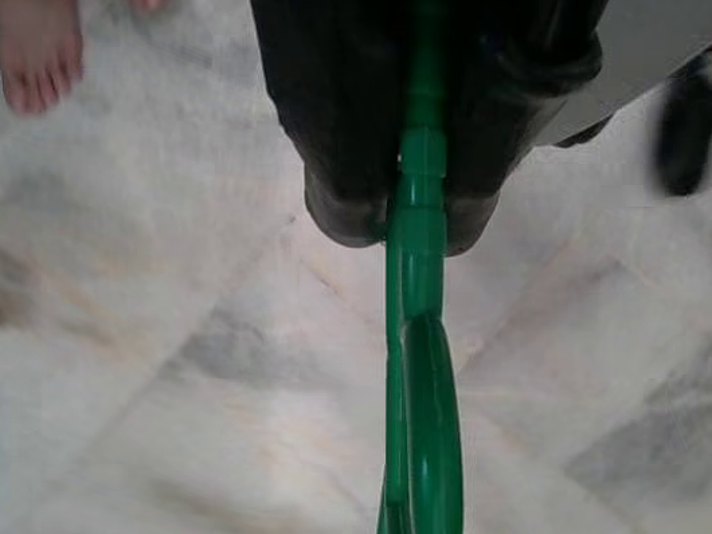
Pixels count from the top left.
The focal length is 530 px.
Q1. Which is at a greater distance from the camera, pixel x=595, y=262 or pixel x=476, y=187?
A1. Pixel x=595, y=262.

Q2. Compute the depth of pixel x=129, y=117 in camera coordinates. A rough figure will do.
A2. 63 centimeters.

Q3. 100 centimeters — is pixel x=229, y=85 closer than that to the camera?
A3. Yes.

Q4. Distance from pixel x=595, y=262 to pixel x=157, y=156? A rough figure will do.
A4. 53 centimeters.

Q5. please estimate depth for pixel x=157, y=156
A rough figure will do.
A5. 63 centimeters.

